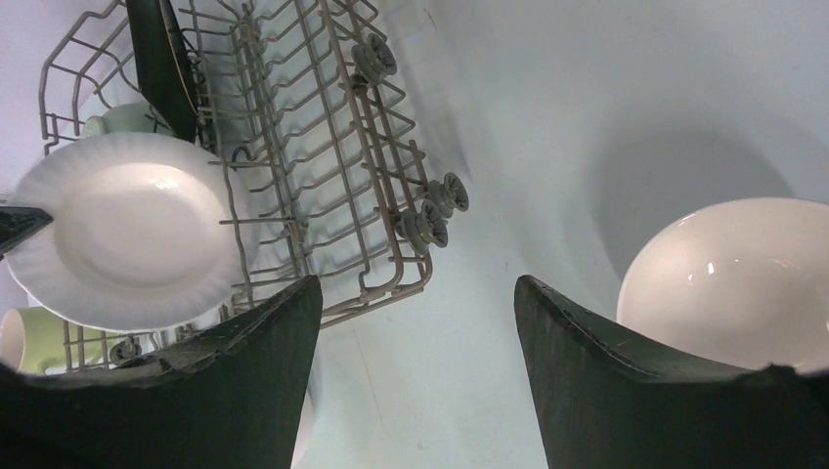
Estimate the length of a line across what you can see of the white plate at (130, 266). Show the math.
Physical size ≈ 16.2 cm
Opposite edges: (99, 136), (137, 330)
Apparent size = √((137 - 99)² + (330 - 136)²) = 198 px
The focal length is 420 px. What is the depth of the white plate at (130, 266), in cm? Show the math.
Depth = focal length × physical size / apparent size = 420 × 16.2 / 198 = 34.4 cm
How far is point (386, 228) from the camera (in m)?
0.243
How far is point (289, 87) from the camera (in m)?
0.427
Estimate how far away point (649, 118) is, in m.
0.268
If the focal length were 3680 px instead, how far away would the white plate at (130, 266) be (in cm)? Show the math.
Depth = focal length × physical size / apparent size = 3680 × 16.2 / 198 = 301.1 cm
